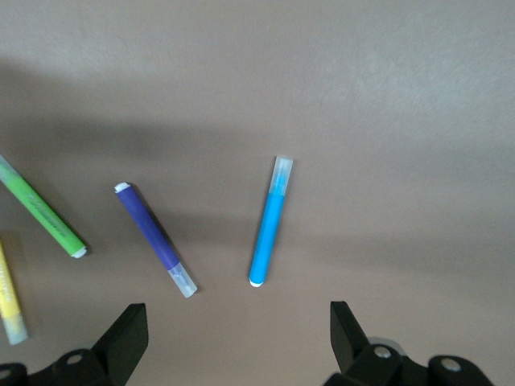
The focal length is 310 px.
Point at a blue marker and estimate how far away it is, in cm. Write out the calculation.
Location: (270, 223)
Endpoints: (255, 286), (285, 158)
Apparent size = √((285 - 255)² + (286 - 158)²) = 131 px
Actual size ≈ 13.2 cm
Distance = focal length × actual size / apparent size = 310 × 13.2 / 131 = 31.2 cm
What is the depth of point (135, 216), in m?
0.30
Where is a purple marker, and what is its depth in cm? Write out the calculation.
Location: (155, 239)
Endpoints: (119, 183), (193, 293)
Apparent size = √((193 - 119)² + (293 - 183)²) = 133 px
Actual size ≈ 13.3 cm
Distance = focal length × actual size / apparent size = 310 × 13.3 / 133 = 31.0 cm
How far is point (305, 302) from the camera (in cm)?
32.5
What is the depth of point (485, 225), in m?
0.29
